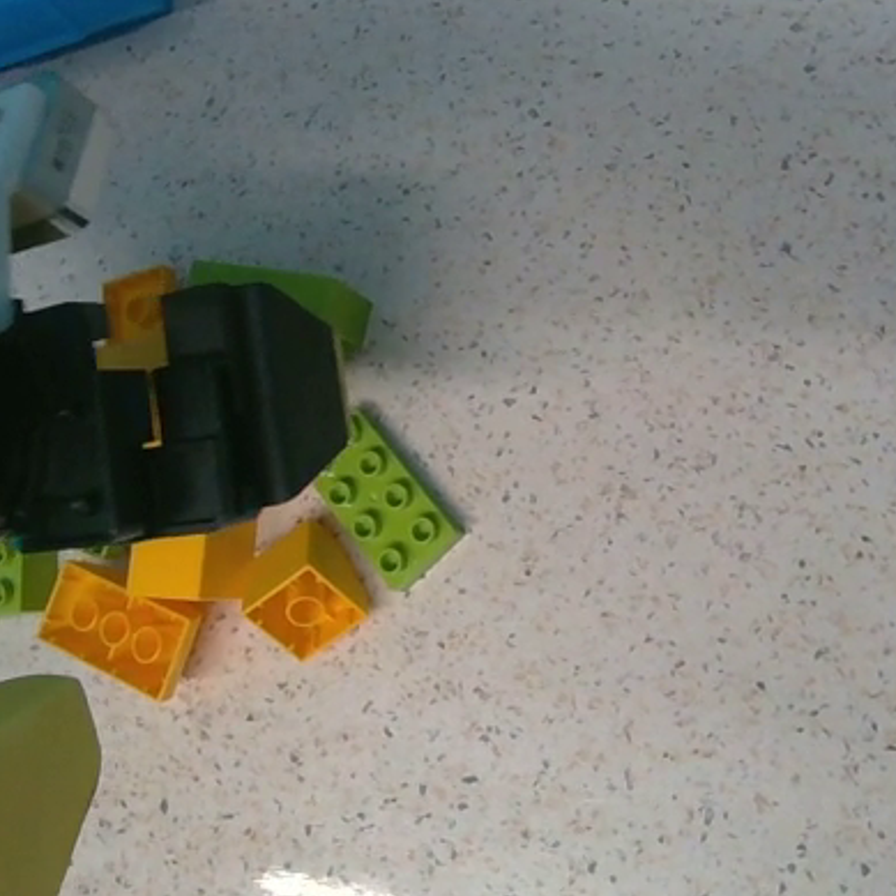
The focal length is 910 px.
**If I tell a helper to swap the green lego at (374, 496) with the orange lego at (134, 639), in which direction would they carry the green lego at (374, 496) across the image, right or left?**
left

**Which direction, right or left as seen in the image, should the orange lego at (134, 639) be nudged to get it closer to the green lego at (374, 496)?**
right

